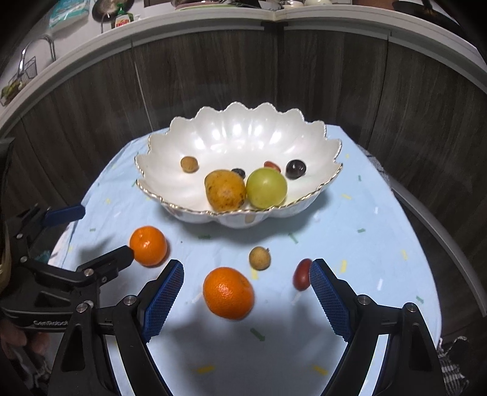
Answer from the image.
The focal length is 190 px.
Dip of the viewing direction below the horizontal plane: 45°
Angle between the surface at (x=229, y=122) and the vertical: 41°
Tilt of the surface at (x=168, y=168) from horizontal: 50°
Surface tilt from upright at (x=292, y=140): 40°
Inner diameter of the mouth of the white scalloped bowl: 27.0 centimetres
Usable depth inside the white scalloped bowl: 6.3 centimetres
